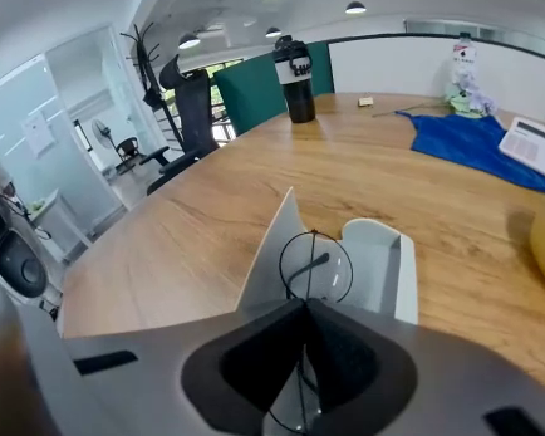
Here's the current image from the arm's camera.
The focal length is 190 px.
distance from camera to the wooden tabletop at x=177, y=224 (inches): 10.6
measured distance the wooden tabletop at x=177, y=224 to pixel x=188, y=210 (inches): 1.1
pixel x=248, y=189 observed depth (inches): 11.1
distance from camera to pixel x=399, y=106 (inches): 15.6
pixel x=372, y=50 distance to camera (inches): 18.1
